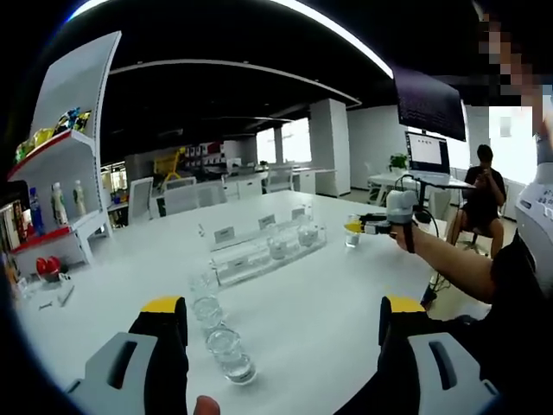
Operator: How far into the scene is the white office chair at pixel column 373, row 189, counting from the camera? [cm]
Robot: 244.0
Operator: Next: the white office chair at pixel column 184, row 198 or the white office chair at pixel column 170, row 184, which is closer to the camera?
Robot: white office chair at pixel column 184, row 198
